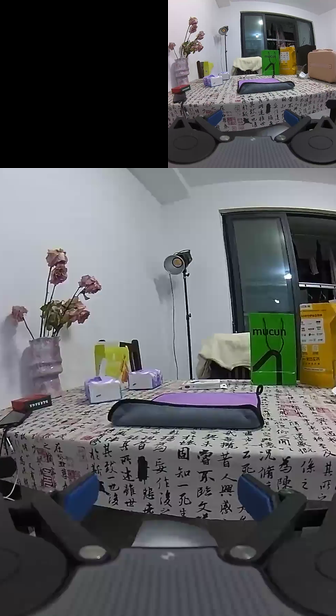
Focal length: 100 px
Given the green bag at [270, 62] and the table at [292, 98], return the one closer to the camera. Of the green bag at [270, 62] and the table at [292, 98], the one in front from the camera's view is the table.
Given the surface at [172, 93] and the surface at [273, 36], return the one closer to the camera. Of the surface at [172, 93] and the surface at [273, 36], the one in front from the camera's view is the surface at [172, 93].
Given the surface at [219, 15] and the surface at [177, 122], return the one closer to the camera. Of the surface at [219, 15] and the surface at [177, 122], the one in front from the camera's view is the surface at [177, 122].
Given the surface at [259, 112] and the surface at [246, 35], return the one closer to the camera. Of the surface at [259, 112] and the surface at [246, 35], the one in front from the camera's view is the surface at [259, 112].
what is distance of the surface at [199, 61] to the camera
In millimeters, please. From where the picture was taken, the surface at [199, 61] is about 1101 mm away.
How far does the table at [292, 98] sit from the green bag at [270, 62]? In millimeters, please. Going straight from the green bag at [270, 62] to the table at [292, 98] covers 666 mm.
